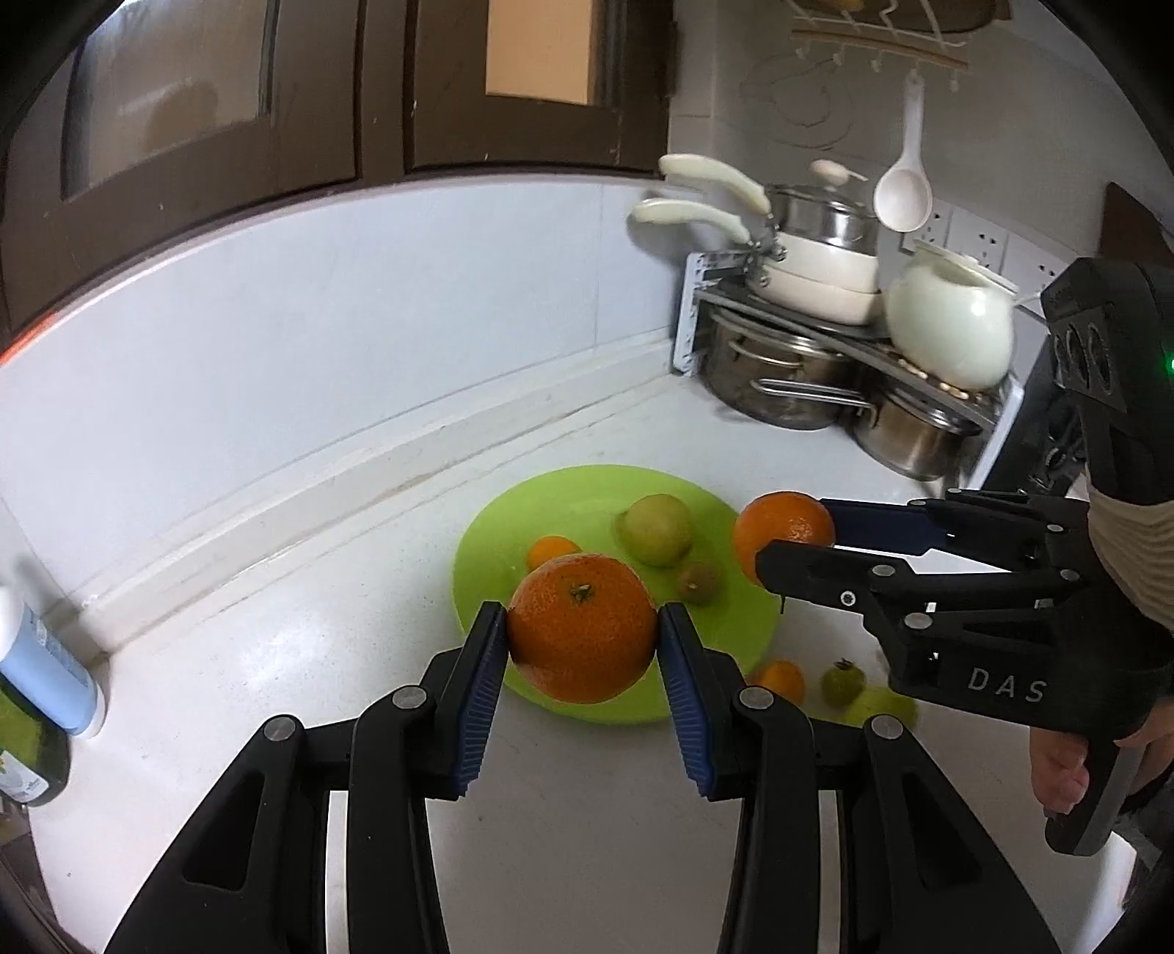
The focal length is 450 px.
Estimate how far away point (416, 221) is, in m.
0.276
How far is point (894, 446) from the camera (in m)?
0.425
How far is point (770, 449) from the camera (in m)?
0.456
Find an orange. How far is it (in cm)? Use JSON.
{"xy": [580, 621], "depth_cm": 10.6}
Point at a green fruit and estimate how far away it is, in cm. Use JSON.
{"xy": [654, 528], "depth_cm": 29.6}
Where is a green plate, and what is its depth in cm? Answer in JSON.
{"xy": [577, 501], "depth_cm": 36.0}
